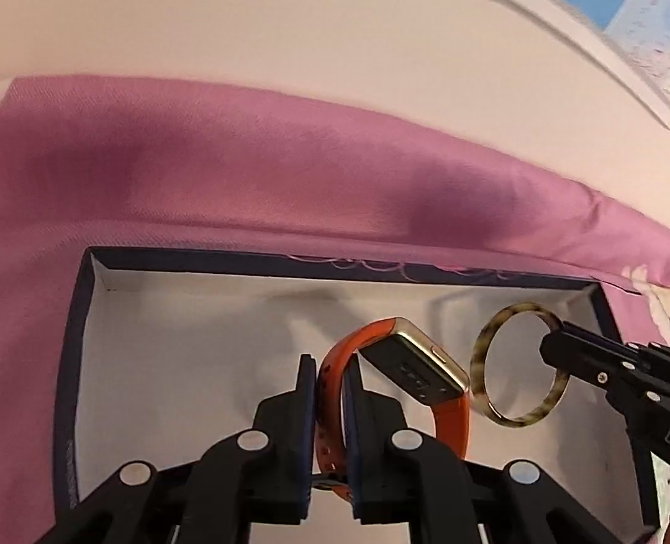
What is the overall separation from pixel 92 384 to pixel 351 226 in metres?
0.172

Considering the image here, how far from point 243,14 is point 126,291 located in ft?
0.454

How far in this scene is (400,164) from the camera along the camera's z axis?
0.214 m

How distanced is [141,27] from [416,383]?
0.662ft

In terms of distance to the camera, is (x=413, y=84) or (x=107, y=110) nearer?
(x=107, y=110)

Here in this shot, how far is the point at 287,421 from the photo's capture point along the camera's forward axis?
3.32 inches

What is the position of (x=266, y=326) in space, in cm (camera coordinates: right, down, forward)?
(-2.9, 2.3, 15.9)

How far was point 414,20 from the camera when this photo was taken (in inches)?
6.30

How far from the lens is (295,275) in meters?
0.158

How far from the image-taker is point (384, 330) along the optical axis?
12.9 cm

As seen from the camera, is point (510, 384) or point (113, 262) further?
point (510, 384)

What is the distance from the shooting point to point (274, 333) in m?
0.159

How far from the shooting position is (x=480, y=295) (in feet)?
0.670

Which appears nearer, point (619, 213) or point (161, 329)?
point (161, 329)

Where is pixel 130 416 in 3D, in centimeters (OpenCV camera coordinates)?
(-7.7, 5.5, 12.2)

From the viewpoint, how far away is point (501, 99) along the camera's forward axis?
205mm

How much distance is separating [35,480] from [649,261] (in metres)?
0.589

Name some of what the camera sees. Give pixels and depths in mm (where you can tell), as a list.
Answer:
- bangle [477,372]
- dark blue box [71,366]: 104 mm
- orange watch [449,416]: 128 mm
